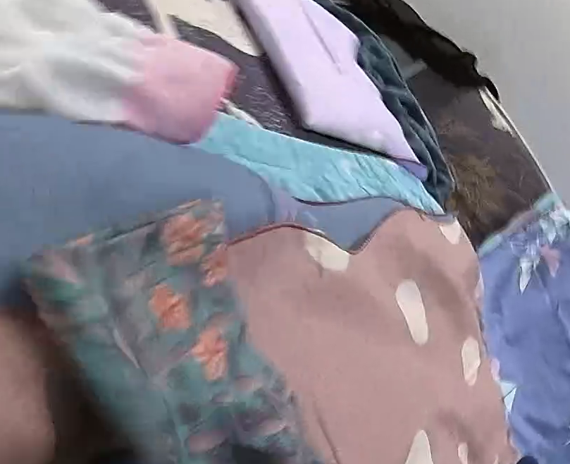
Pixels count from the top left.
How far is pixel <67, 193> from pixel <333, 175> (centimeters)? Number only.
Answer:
30.7
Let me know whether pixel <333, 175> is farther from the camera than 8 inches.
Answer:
Yes.
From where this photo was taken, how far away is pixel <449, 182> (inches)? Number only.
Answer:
37.2
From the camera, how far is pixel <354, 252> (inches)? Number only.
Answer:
13.9
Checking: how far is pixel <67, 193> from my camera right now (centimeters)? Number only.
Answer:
11.6
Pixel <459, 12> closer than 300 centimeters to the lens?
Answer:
Yes.
